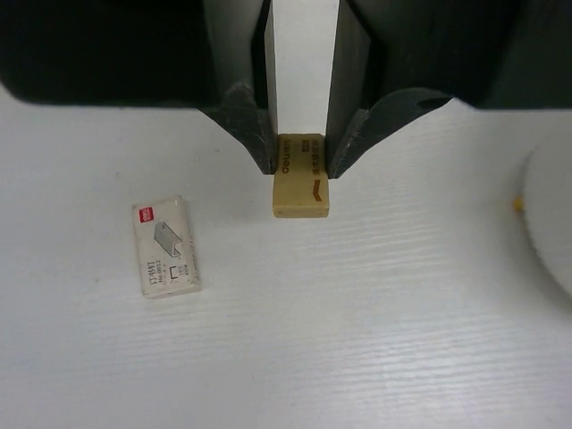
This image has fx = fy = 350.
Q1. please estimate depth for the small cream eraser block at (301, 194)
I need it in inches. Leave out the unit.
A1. 5.3

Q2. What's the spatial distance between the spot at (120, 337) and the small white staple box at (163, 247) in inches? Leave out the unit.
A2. 2.3

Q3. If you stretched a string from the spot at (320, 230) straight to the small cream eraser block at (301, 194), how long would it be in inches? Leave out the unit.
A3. 3.3

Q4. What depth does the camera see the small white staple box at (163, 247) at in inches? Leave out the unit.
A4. 7.9

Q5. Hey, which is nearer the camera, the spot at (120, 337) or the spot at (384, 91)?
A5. spot at (384, 91)

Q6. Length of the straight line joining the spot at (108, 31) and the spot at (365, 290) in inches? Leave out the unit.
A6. 7.7

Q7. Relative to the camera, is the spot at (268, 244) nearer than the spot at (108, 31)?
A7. no

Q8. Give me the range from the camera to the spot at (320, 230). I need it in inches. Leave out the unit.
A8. 8.4

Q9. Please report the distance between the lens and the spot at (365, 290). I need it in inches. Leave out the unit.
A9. 8.1

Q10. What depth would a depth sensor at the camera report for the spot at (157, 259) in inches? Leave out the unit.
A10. 7.8

